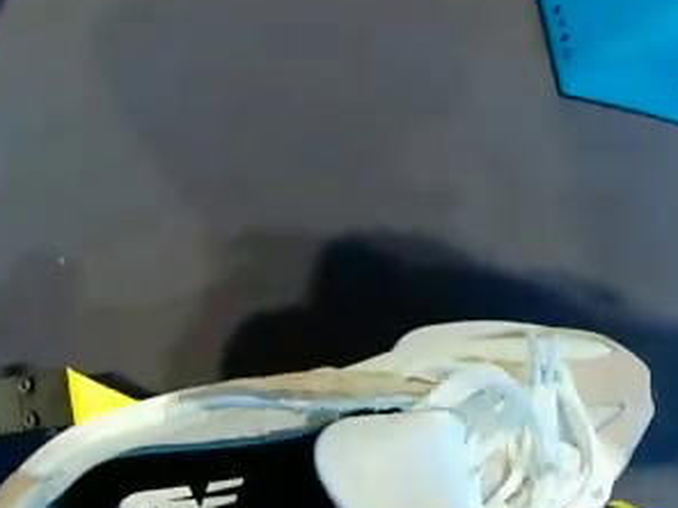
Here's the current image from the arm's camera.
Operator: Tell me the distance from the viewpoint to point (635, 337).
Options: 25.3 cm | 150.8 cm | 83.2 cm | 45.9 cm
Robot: 25.3 cm
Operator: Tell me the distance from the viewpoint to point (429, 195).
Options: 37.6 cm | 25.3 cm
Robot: 25.3 cm
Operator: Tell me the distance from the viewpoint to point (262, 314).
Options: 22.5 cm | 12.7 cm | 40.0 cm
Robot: 22.5 cm
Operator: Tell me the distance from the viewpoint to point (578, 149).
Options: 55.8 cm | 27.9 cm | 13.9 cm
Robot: 27.9 cm
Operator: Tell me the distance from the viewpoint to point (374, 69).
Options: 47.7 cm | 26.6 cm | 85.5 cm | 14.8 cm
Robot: 26.6 cm
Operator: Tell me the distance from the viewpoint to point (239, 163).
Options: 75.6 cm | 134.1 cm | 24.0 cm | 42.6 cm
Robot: 24.0 cm
